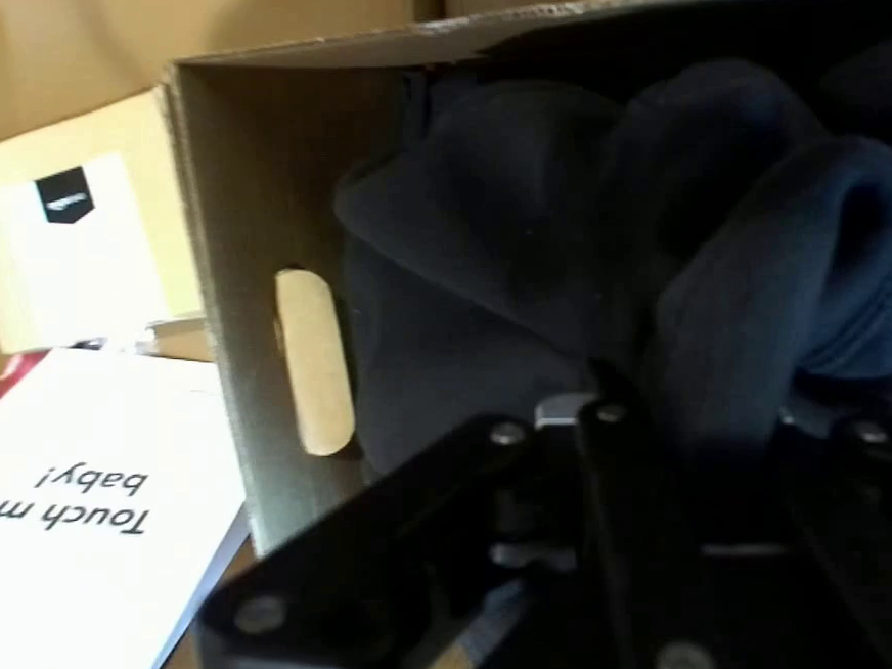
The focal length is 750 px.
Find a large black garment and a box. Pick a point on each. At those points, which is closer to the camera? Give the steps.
Large black garment: at (785, 256), depth ≈ 12.5 cm
Box: at (62, 196), depth ≈ 58.5 cm
Compare the depths: 12.5 < 58.5
Closer: large black garment
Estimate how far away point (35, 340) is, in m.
0.627
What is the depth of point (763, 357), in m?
0.123
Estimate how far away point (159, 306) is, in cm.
58.6
